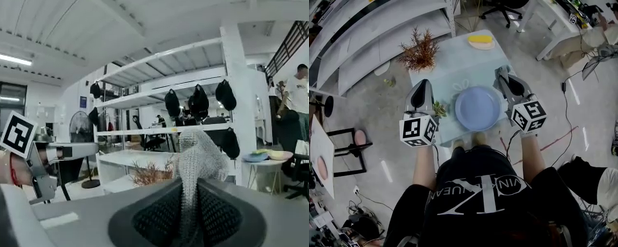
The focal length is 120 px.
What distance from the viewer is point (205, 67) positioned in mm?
1577

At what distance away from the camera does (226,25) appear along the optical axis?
129.9 centimetres

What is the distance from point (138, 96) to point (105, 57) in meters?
2.130

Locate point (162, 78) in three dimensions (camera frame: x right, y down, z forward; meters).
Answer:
(0.100, -0.738, 1.966)

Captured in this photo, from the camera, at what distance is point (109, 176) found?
226.5 cm

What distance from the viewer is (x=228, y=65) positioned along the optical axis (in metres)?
0.917

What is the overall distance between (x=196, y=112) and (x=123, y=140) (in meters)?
1.698

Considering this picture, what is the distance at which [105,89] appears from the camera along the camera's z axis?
5.936m

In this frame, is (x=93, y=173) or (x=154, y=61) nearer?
(x=154, y=61)

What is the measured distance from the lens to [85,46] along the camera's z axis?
7.899 ft

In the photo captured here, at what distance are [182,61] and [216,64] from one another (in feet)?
1.685

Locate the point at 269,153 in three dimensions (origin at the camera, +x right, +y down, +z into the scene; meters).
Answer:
(1.024, 0.309, 0.804)

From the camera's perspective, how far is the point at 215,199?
0.067 meters

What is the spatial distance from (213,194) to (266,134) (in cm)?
376.1

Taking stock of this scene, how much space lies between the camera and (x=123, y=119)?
2.501 meters

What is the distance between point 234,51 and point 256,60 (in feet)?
17.425

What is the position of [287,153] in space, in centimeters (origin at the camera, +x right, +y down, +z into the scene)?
(119.7, 31.3, 71.1)

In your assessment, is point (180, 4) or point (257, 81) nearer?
point (180, 4)

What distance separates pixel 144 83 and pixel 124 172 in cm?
174.4

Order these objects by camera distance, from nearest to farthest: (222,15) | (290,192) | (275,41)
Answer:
(290,192), (222,15), (275,41)

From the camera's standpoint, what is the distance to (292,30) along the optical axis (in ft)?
5.519

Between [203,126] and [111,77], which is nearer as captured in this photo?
[203,126]

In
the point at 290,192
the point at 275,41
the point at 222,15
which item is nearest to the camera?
the point at 290,192
